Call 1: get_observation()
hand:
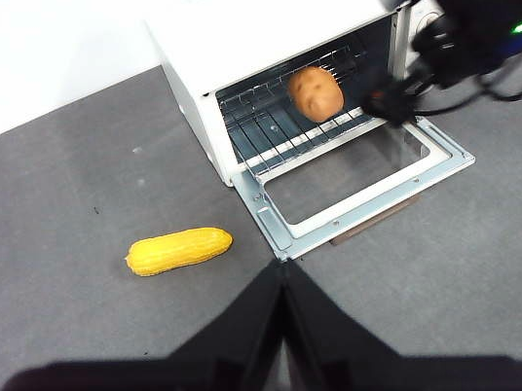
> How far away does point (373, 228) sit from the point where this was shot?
58.6 cm
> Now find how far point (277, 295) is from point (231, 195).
55.2 cm
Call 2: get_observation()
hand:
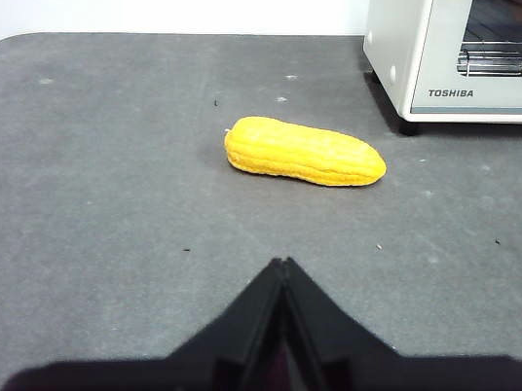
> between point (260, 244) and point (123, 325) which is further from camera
Point (260, 244)
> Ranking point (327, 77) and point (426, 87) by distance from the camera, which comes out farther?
Point (327, 77)
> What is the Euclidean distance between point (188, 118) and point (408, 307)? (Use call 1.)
41.9 cm
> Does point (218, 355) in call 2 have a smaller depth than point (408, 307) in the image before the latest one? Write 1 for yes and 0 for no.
1
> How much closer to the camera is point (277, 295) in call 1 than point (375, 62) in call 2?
39.5 cm
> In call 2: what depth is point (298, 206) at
34.2 cm
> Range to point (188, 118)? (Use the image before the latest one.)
69.0 cm
